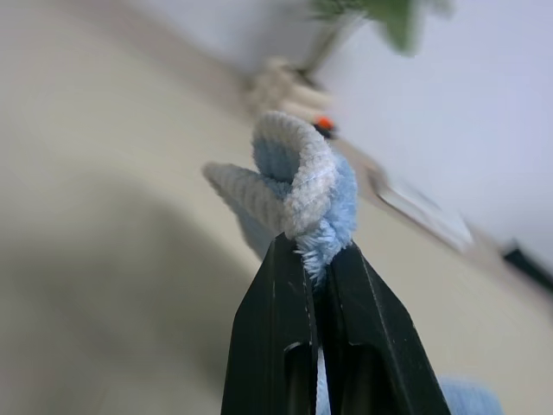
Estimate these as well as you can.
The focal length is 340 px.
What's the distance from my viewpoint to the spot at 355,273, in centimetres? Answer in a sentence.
The z-distance from the camera to the spot at 355,273 is 6.8 centimetres.
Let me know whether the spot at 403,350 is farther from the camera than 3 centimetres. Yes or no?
yes
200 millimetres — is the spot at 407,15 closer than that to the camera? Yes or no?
no
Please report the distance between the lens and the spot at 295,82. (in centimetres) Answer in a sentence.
The spot at 295,82 sits 43.9 centimetres from the camera.
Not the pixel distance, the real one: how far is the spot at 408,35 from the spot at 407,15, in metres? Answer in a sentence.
A straight line from the spot at 408,35 to the spot at 407,15 would be 0.021 metres long.
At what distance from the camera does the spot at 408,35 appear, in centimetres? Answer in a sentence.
From the lens, the spot at 408,35 is about 39.6 centimetres away.
